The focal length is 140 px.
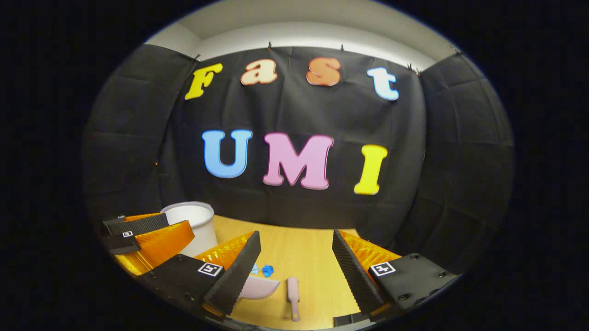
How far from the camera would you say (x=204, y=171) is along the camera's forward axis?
29.13 inches

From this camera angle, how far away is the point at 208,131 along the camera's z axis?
0.665 m

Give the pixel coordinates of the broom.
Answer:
(293, 294)

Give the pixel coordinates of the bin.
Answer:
(195, 225)

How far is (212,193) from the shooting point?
0.792m

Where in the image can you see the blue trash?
(264,270)
